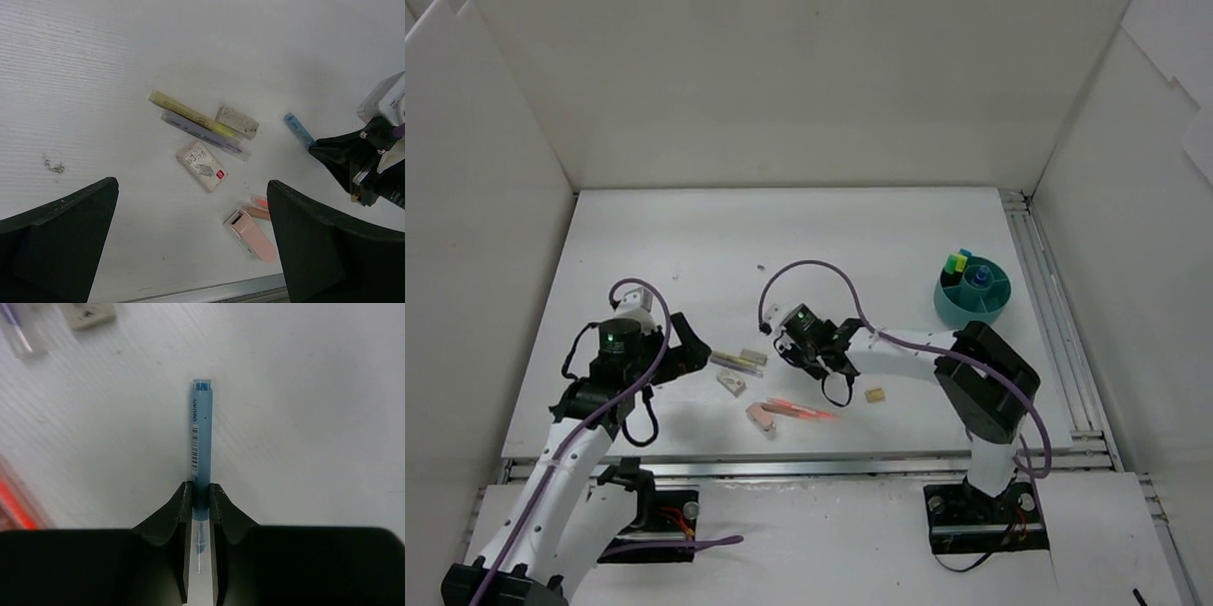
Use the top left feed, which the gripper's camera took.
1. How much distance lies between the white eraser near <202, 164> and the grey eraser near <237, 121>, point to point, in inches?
roughly 2.7 inches
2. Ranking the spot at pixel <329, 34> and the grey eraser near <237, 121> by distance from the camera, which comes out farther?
the spot at pixel <329, 34>
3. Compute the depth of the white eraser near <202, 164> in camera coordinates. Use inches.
roughly 10.6 inches
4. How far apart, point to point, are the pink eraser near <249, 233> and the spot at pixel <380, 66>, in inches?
roughly 14.6 inches
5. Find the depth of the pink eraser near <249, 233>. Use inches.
roughly 11.1 inches
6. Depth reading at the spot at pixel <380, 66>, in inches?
roughly 16.4 inches
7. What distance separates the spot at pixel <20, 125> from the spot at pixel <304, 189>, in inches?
roughly 13.6 inches
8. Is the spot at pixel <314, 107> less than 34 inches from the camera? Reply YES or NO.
YES
